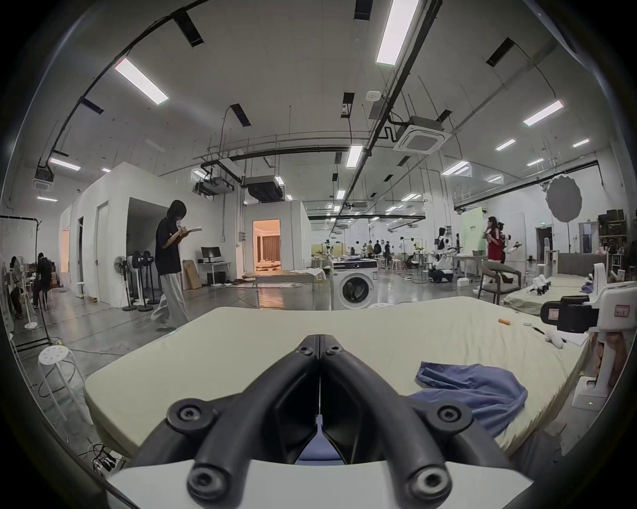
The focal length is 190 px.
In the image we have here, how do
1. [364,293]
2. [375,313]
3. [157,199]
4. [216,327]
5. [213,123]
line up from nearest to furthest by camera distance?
[216,327], [375,313], [364,293], [157,199], [213,123]

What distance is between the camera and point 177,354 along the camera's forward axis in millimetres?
552

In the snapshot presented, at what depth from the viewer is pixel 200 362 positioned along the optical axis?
54.0cm

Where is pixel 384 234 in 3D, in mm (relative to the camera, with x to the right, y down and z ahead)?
(3211, -991, 8829)

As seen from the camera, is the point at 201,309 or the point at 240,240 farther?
the point at 240,240

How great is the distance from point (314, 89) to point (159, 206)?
5288 mm

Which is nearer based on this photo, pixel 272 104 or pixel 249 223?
pixel 272 104

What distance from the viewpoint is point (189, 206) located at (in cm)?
496.6

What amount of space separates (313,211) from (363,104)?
5.833 m

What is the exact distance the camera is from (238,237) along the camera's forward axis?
6.787 meters

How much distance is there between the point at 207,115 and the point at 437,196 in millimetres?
8979

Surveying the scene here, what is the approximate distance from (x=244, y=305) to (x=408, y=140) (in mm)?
4880

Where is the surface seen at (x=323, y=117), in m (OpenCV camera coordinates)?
(0.146, -4.485, 5.065)

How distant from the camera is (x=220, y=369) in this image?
20.48 inches

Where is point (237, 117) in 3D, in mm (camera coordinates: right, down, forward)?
(-2600, -4410, 4578)

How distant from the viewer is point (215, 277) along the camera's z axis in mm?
5637

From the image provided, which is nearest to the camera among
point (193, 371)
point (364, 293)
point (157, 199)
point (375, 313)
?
point (193, 371)

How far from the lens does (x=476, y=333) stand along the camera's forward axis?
63.1cm

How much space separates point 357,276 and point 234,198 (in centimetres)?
620.1

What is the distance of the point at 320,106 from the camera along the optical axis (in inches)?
179.37

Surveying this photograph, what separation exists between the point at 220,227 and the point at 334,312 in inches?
265.32

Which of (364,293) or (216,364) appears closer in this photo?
(216,364)

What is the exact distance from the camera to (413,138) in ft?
10.398
